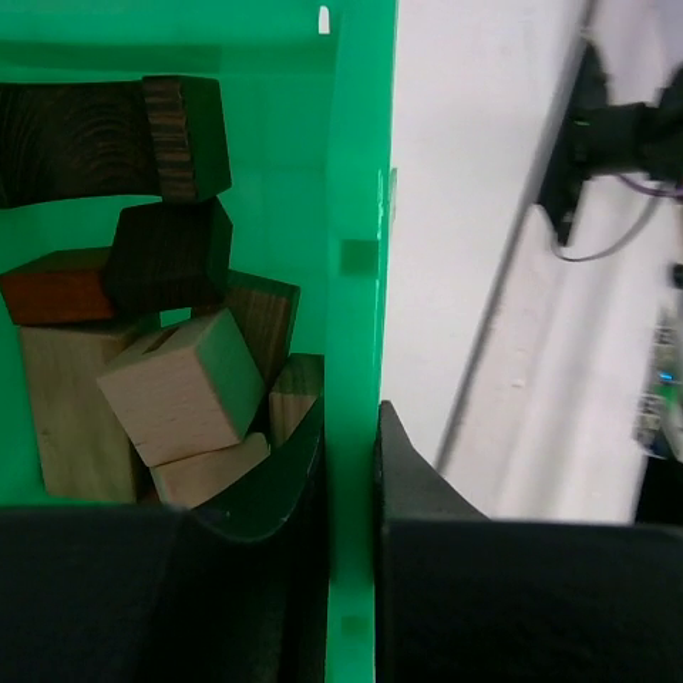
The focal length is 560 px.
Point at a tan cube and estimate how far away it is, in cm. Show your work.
Position in the image: (182, 387)
Edges: (122, 425), (252, 361)
Span in pixels = sqrt((252 - 122)^2 + (425 - 361)^2) = 145 px
Actual span: about 4.2 cm
Distance = focal length * actual span / span in pixels = 560 * 4.2 / 145 = 16.2 cm
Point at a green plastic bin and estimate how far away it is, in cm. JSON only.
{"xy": [360, 214], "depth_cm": 9.4}
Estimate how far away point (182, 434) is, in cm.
16.0
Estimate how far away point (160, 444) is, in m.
0.16
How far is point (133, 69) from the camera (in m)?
0.15
